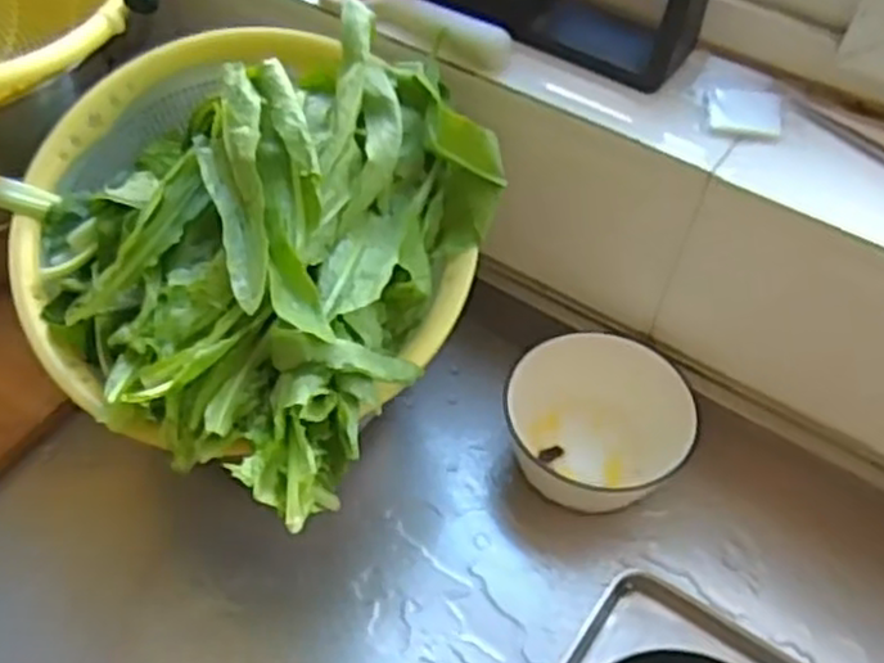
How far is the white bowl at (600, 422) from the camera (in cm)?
64.8
